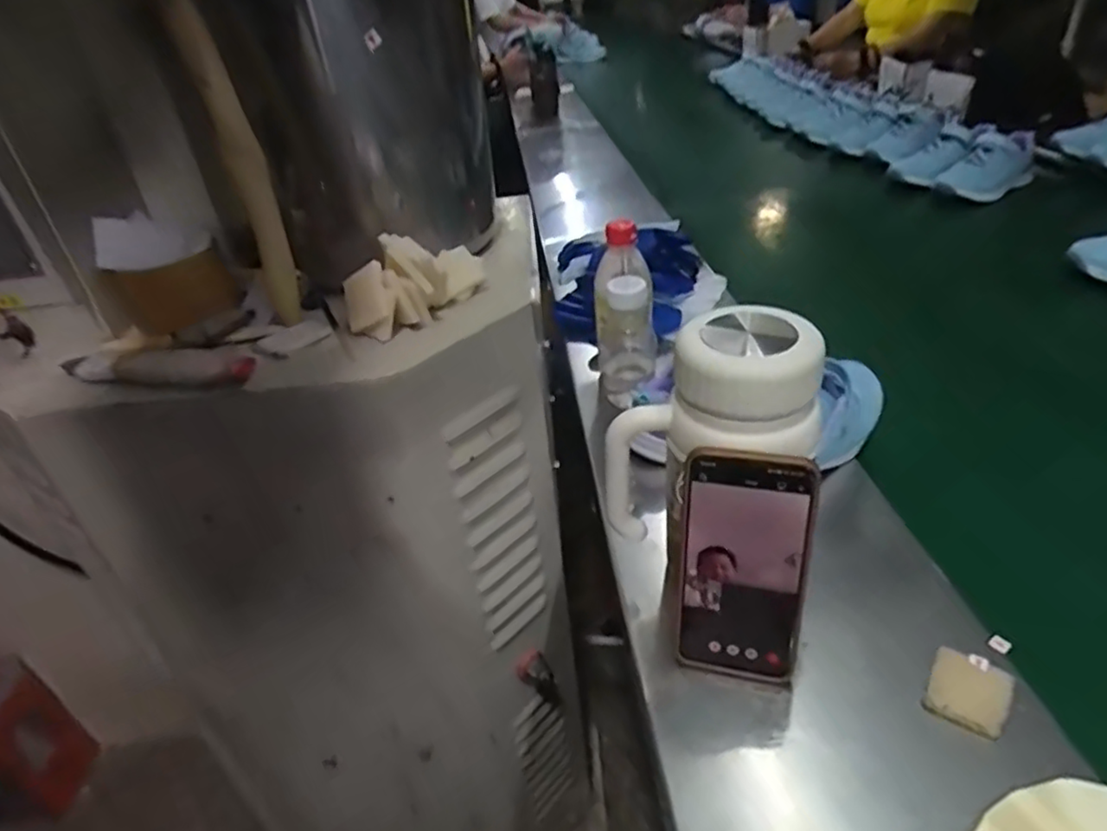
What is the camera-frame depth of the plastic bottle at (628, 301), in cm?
68.2
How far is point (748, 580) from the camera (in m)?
0.412
